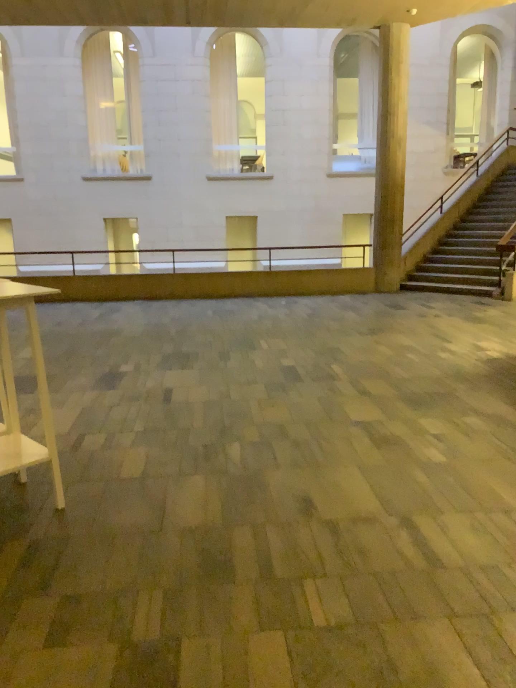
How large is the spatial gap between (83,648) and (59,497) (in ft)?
3.54

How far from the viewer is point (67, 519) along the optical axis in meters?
2.95

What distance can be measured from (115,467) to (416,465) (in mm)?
1846

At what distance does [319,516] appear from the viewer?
296 cm

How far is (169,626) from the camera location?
2.18 m

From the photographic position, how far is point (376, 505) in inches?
120

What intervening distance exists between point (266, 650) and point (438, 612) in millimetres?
693

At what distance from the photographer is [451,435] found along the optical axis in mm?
3965

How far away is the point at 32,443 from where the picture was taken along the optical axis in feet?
10.4

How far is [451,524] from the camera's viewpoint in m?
2.86

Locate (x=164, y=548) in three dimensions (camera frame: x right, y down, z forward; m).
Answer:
(-0.43, 0.99, 2.69)

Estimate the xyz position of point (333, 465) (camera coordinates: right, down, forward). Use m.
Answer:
(0.47, 0.79, 3.54)

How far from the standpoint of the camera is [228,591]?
2379 millimetres

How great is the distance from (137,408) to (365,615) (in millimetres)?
2750

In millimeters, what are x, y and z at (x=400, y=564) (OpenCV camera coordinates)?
(633, 1006, 2537)

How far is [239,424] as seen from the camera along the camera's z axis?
13.9ft

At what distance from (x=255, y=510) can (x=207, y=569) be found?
1.80ft
